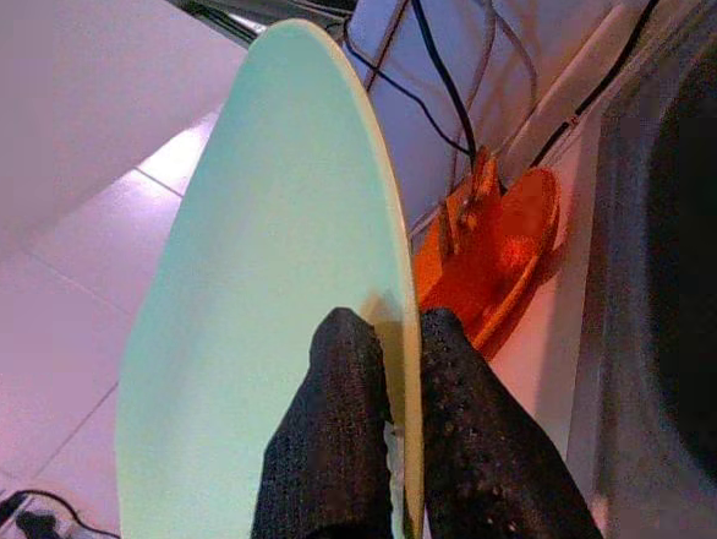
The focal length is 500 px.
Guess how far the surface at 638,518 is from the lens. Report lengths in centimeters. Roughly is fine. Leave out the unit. 15
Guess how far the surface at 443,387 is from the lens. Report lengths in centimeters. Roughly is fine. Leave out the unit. 7
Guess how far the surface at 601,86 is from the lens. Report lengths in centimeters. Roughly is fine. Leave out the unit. 43
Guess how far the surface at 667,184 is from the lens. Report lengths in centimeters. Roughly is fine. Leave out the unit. 29
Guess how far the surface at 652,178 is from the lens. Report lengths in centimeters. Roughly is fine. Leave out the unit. 29
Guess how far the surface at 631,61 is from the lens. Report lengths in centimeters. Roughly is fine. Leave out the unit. 40
